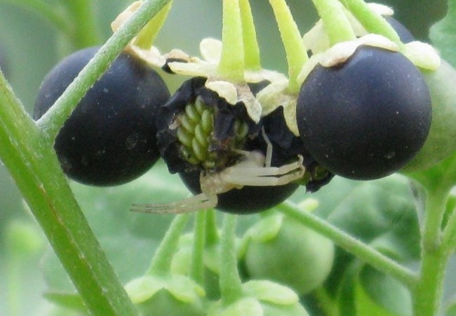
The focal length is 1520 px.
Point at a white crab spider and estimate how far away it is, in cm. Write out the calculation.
Position in the image: (229, 181)
Edges: (132, 211), (302, 159)
Size in pixels = sqrt((302 - 132)**2 + (211 - 159)**2) = 178 px
True size ~ 1.0 cm
Distance = focal length * true size / size in pixels = 1520 * 1.0 / 178 = 8.5 cm
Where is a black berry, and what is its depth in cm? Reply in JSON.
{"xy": [106, 119], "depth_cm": 8.7}
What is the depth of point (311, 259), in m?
0.107
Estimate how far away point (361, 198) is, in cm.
12.1
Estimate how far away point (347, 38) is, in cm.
8.5
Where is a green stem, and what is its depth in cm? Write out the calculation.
Position in the image: (351, 244)
Edges: (280, 204), (416, 281)
Size in pixels = sqrt((416 - 280)**2 + (281 - 204)**2) = 156 px
True size ~ 1.0 cm
Distance = focal length * true size / size in pixels = 1520 * 1.0 / 156 = 9.7 cm
